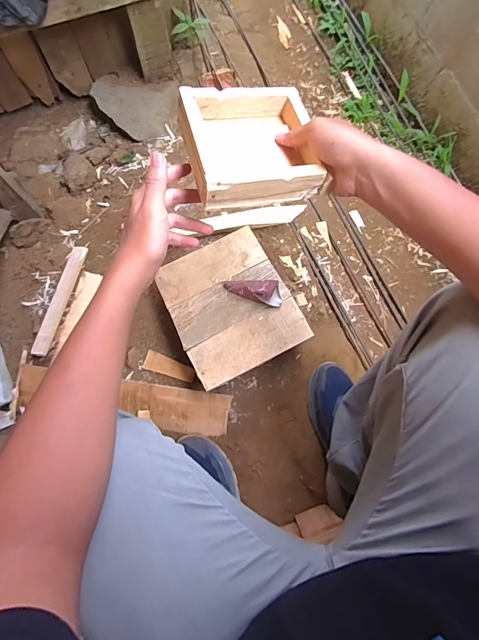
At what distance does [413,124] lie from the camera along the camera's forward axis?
1.059 meters

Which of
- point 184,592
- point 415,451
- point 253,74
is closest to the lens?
point 184,592

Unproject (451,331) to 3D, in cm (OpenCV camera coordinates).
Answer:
(20.7, 0.9, 37.2)

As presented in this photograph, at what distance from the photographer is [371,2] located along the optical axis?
3.564 feet

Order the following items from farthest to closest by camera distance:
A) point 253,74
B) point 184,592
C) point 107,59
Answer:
1. point 253,74
2. point 107,59
3. point 184,592

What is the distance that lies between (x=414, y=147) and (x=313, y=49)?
0.540 metres

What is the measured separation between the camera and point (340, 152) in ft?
1.190

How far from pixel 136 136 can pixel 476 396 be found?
3.308ft

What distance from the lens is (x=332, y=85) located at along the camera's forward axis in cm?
118.5

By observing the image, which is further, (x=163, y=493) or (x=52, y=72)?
(x=52, y=72)

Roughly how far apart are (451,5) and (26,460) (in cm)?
126.1

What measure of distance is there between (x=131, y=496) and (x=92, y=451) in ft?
0.290

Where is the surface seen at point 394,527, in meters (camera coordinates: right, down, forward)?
(0.169, 0.225, 0.440)

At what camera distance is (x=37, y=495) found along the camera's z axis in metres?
0.291

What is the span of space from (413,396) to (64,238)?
2.896 feet

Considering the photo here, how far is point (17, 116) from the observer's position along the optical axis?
1077mm

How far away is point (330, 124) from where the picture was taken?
1.217 ft

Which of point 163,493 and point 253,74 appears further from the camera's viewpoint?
point 253,74

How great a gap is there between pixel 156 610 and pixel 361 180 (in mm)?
451

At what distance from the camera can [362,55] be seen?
1.159m

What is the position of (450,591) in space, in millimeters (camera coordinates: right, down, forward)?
(152, 194, 295)

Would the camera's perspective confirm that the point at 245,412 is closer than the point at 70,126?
Yes

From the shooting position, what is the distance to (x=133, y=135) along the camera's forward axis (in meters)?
0.987
